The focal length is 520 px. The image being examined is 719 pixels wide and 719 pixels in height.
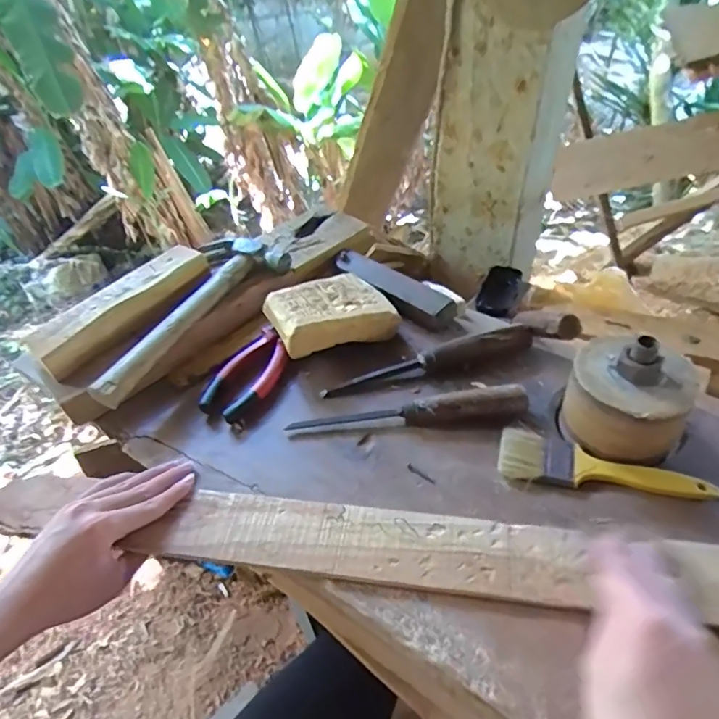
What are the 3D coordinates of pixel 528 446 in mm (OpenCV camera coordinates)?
(157, 81, 483)

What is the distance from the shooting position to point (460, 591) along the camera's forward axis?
39.9cm

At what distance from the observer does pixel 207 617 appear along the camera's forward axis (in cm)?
115.7

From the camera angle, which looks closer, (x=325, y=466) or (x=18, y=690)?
(x=325, y=466)

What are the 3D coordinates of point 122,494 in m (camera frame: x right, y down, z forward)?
(-0.209, 0.120, 0.459)

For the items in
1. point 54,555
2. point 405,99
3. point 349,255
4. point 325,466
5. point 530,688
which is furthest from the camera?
point 405,99

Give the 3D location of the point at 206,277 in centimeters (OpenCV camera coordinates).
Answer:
(-19.1, -10.3, 64.8)

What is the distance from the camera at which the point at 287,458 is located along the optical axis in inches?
20.42

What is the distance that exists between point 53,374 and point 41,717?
3.078 feet

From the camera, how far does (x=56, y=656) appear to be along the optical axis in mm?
1161

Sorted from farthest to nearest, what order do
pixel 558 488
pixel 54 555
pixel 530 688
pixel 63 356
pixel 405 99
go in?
pixel 405 99
pixel 63 356
pixel 558 488
pixel 54 555
pixel 530 688

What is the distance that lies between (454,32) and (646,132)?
133.1cm

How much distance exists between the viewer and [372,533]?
0.437 meters

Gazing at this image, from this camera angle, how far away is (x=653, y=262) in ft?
7.281

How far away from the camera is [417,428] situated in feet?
1.717

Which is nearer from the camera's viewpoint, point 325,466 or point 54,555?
point 54,555

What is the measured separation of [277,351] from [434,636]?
337 millimetres

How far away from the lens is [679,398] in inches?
17.05

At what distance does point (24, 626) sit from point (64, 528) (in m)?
0.077

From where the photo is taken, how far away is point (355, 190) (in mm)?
993

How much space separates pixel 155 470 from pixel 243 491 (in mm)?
92

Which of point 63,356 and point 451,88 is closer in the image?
point 63,356

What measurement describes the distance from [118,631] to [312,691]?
78.4cm
